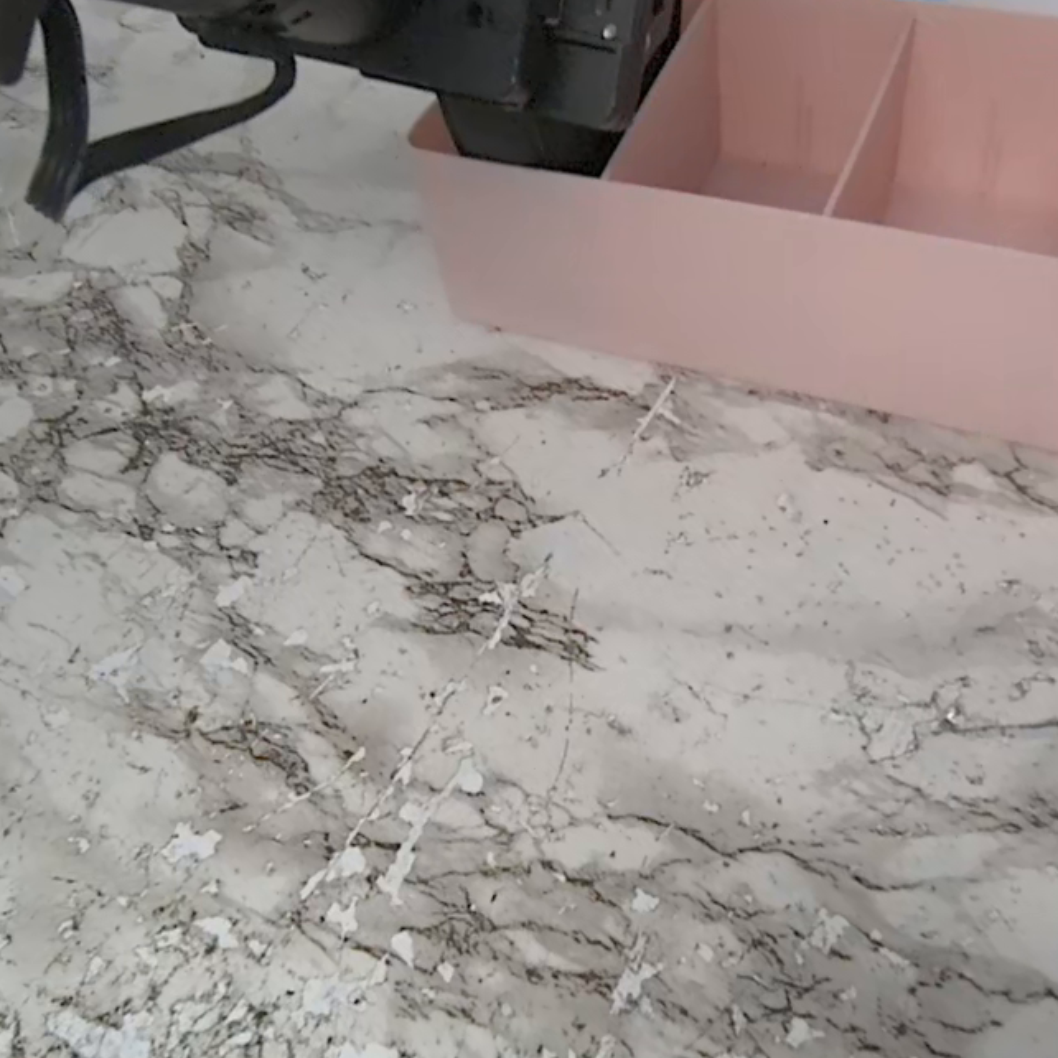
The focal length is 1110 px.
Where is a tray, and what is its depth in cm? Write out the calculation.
Position in the image: (862, 246)
Opposite edges: (861, 404), (910, 3)
Apparent size = sqrt((910 - 861)^2 + (404 - 3)^2) = 404 px
Actual size: about 13.1 cm
Distance = focal length * actual size / apparent size = 1110 * 13.1 / 404 = 36.0 cm
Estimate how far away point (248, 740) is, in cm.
33.6
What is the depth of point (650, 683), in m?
0.332
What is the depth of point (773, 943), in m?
0.287
